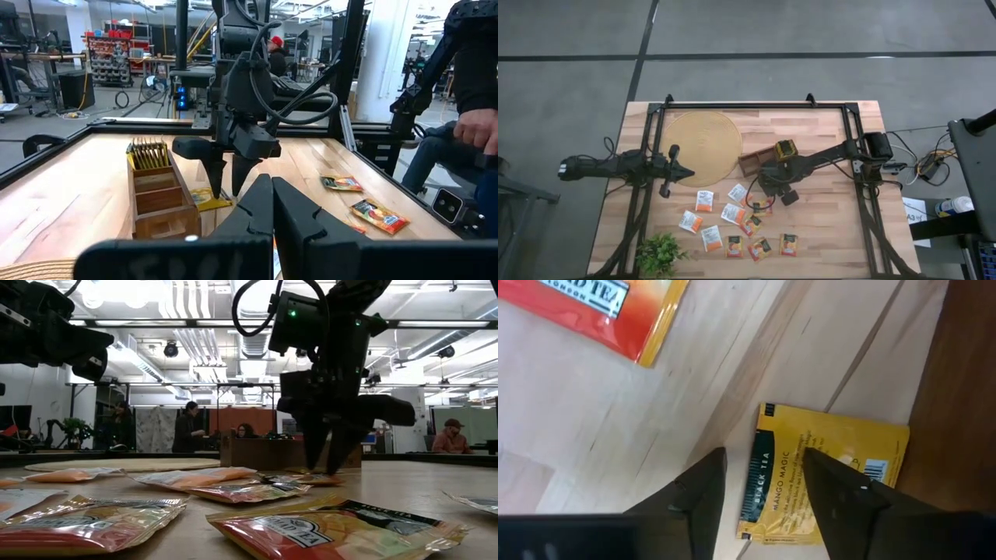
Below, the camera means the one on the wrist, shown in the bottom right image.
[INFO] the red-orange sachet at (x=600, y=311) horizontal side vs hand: Left
